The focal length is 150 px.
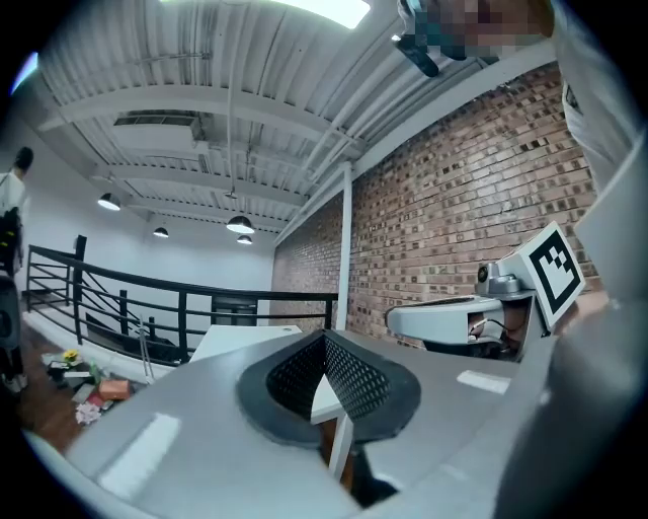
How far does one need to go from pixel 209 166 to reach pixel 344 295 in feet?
10.998

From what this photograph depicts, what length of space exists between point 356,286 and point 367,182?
1.157 metres

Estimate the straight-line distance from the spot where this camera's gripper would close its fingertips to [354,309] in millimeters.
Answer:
1531

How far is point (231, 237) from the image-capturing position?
18.359ft

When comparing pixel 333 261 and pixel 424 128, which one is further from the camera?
pixel 333 261

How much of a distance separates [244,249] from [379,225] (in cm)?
579.3

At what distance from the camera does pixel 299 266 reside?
3.306 meters

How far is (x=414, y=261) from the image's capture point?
1011 millimetres

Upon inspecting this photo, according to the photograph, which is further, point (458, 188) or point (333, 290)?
point (333, 290)

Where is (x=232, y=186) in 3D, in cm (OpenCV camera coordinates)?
(-162.4, -126.7, 234.8)

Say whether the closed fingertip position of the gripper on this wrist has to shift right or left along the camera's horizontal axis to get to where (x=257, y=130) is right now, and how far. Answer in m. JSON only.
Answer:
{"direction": "left", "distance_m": 0.925}

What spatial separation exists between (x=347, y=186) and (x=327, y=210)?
0.811 metres

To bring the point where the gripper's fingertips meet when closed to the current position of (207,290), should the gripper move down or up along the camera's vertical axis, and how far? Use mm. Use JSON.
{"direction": "down", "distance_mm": 241}

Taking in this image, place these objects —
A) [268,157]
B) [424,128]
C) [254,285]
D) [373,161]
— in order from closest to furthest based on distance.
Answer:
[424,128], [373,161], [268,157], [254,285]

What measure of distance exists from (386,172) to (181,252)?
6.884 metres

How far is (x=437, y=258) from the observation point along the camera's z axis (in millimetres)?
854

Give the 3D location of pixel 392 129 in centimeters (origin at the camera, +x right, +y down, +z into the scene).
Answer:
(87.5, -162.7, 151.1)

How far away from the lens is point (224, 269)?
535.3cm

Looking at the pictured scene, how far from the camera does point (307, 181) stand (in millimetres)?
2303

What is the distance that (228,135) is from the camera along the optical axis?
4.237ft

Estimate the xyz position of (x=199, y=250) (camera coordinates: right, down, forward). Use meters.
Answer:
(-4.752, -0.235, 4.947)

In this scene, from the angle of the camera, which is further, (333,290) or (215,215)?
(215,215)

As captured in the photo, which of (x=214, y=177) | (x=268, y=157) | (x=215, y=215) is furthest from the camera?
(x=215, y=215)

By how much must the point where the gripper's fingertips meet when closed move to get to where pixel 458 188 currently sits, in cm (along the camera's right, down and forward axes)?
(85.3, -49.5, 63.0)

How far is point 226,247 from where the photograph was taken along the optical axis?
546.2 centimetres

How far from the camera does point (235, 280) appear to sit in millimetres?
5531

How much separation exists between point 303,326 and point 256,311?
4653 millimetres
